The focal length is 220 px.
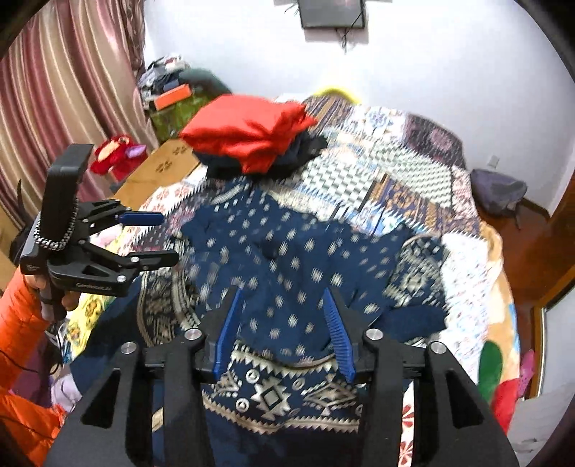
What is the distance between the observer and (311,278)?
21.9 centimetres

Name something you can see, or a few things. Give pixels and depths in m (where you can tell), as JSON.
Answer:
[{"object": "patterned bedspread", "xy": [402, 172], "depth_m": 0.502}, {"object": "orange sleeve", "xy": [21, 316]}]

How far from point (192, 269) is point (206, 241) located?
0.179ft

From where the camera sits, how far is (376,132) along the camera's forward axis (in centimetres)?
60.0

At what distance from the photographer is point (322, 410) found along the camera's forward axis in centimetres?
14.4

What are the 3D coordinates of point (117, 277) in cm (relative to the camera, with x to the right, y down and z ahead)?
(-13.2, 3.3, 14.3)

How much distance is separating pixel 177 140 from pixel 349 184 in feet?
3.11

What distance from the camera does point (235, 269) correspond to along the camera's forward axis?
10.32 inches

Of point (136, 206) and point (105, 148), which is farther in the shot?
point (105, 148)

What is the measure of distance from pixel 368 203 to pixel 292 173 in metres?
0.18

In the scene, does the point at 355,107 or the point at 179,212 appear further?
the point at 355,107

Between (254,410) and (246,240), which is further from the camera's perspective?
(246,240)

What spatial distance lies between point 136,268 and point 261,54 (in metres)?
1.67

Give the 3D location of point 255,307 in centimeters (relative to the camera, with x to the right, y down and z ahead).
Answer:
(-2.6, 7.1, 21.6)

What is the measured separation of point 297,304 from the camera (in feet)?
0.72

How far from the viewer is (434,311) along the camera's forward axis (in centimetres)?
17.4

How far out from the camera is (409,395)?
14.5cm

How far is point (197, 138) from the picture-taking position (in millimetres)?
400
